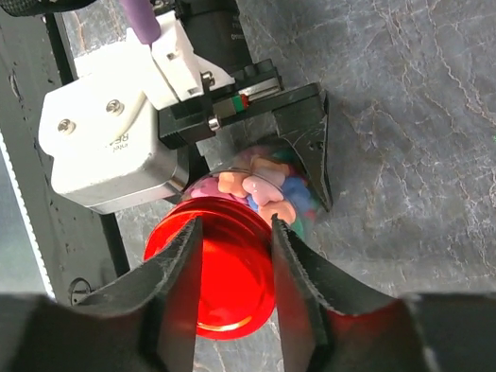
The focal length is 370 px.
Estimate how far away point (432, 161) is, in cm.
23.0
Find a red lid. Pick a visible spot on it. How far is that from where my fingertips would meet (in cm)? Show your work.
Where the fingertips would meet: pixel (237, 230), depth ≈ 14.9 cm
Red lid: pixel (236, 293), depth ≈ 15.3 cm
Forward = object depth - fingertip depth = 15.3 - 14.9 = 0.4 cm
Right of the fingertips ≈ 0.0 cm
Down from the fingertips ≈ 2.7 cm
Straight-line distance = √(forward² + right² + down²) = √(0.4² + 0.0² + 2.7²) = 2.7 cm
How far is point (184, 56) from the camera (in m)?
0.097
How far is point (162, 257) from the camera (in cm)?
10.7
